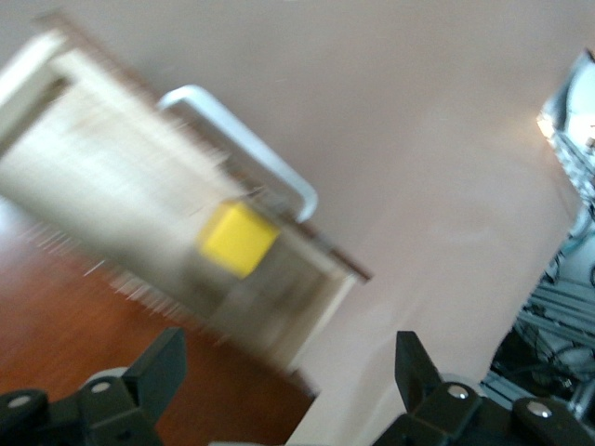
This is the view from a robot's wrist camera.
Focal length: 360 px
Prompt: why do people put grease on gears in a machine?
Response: it cuts down friction and wear so the gears run smoothly and last longer.

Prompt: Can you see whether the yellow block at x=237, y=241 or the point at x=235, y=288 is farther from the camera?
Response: the point at x=235, y=288

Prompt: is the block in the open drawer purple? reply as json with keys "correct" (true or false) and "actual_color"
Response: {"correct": false, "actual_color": "yellow"}

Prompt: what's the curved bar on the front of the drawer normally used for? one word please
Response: pulling

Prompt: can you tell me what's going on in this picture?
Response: a tilted, slightly blurry view from above shows an open wooden drawer with a yellow block inside and a white handle on its front, with dark gripper fingers at the bottom and some wiring and metal parts off to the right.

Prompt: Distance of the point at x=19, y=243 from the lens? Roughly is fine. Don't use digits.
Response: twenty-two centimetres

